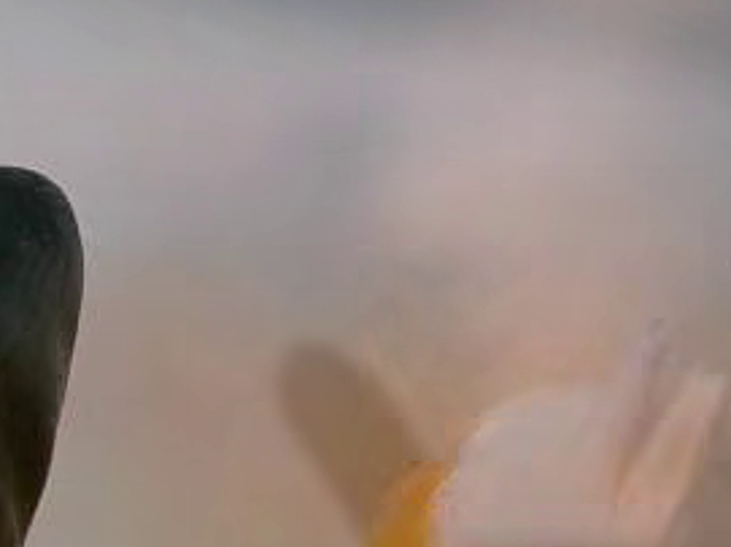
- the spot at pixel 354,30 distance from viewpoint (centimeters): 13
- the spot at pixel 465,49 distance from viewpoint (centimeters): 13
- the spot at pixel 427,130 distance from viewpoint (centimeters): 14
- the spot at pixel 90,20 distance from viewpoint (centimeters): 13
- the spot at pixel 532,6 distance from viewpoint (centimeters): 13
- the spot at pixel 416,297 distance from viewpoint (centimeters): 15
